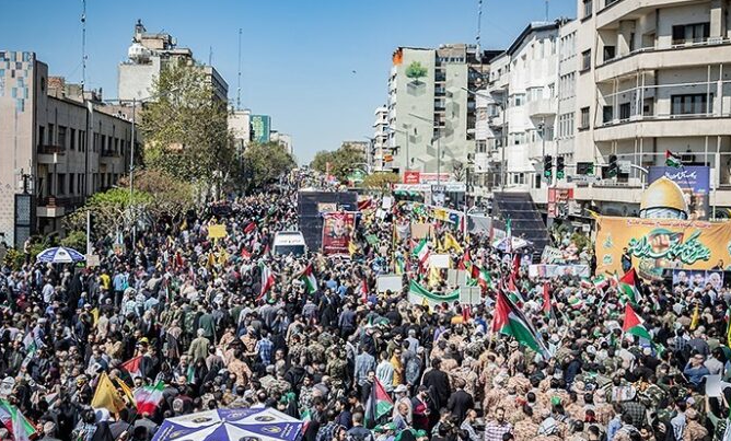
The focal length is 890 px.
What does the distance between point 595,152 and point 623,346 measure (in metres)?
30.4

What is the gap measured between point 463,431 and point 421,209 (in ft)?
135

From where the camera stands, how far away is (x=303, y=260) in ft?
102

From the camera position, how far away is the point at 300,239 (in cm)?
3578

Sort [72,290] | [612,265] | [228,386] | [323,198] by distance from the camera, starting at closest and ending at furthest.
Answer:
[228,386] → [72,290] → [612,265] → [323,198]

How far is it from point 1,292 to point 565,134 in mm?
34965

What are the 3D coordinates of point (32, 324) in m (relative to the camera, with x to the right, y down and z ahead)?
(-6.75, 2.11, 18.18)

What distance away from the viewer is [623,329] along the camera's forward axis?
18.1 m

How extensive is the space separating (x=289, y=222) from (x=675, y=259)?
1109 inches

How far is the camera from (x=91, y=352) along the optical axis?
16.0m

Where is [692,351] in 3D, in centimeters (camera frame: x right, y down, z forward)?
(599, 241, 1621)

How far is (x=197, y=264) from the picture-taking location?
31958 millimetres

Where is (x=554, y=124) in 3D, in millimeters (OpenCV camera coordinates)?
(11547, -5890, 54157)

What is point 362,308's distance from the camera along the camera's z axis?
21.3 metres

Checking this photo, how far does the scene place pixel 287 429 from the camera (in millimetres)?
10782

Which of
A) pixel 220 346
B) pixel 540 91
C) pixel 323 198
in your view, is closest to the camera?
pixel 220 346

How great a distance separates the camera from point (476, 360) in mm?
15315

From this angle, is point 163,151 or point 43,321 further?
point 163,151

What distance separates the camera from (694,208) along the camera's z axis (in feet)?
98.3

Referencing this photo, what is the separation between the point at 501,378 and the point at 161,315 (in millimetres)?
9638

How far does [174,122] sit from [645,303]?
45.5 m

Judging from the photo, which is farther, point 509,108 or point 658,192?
point 509,108

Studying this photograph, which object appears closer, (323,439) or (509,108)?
(323,439)
